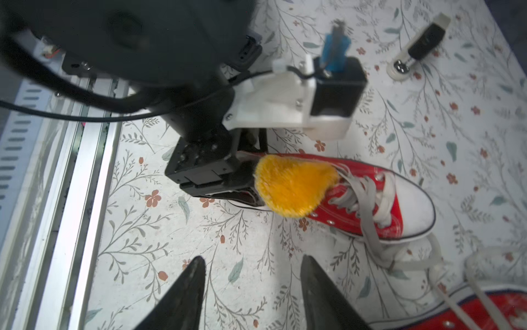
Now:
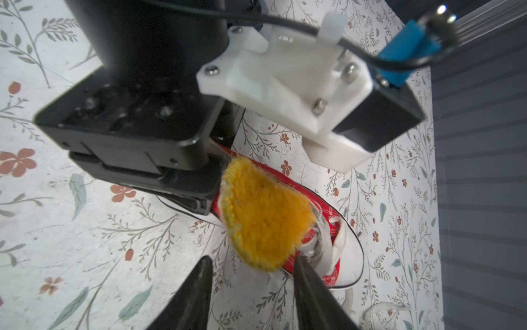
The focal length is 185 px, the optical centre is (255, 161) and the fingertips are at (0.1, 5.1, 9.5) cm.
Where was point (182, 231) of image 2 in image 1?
[251, 216]
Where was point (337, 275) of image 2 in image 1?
[401, 224]
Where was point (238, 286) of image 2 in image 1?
[308, 250]
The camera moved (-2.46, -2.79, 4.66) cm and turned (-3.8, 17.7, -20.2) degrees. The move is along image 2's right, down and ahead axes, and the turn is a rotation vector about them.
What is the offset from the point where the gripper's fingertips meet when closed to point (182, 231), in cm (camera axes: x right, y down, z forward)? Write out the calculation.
Match in image 1: (251, 216)
Lens distortion: small
Corrected for the turn = (251, 216) rotated by (3.8, -17.7, 20.2) degrees = (175, 191)
Shift in y = 191 - 231 = -40 px
Pixels from centre = 191 - 161 = 30 px
Depth = (focal length · move down - pixels from centre · move ahead) / shift = (185 · (-2.79) - 30 · 4.66) / (-40) = (-516.15 - 139.8) / (-40) = -655.95 / (-40) = 16.4 cm
Right of the camera ≈ -6.5 cm
Down from the camera ≈ 5.7 cm
Offset = (right, down, depth) - fingertips = (-6.5, 5.7, 16.4) - (0.1, 5.1, 9.5) = (-6.6, 0.6, 6.9) cm
Would the fingertips close on that exact spot? no
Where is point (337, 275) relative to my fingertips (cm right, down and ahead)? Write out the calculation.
Match in image 1: (401, 224)
Lens distortion: small, but non-square pixels can throw off triangulation
Depth by eye ≈ 20.9 cm
Right of the camera ≈ 9.3 cm
Down from the camera ≈ 11.9 cm
Offset = (right, down, depth) - fingertips = (9.3, 11.9, 20.9) - (0.1, 5.1, 9.5) = (9.2, 6.8, 11.4) cm
Would the fingertips close on that exact spot? no
